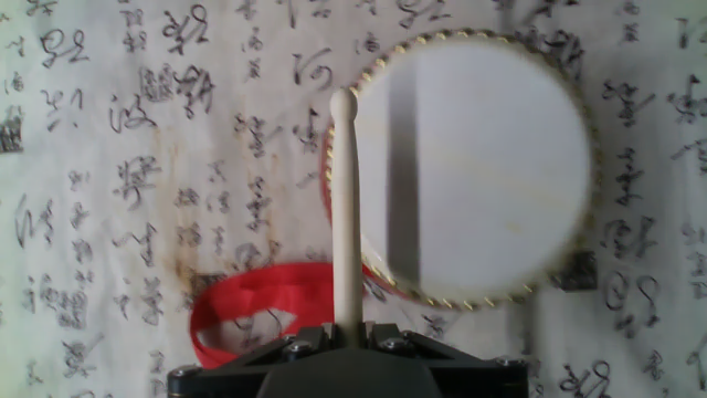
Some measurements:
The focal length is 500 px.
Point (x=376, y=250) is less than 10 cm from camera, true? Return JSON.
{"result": false}
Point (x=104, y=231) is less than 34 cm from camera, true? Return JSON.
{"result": false}
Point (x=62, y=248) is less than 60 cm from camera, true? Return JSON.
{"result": true}
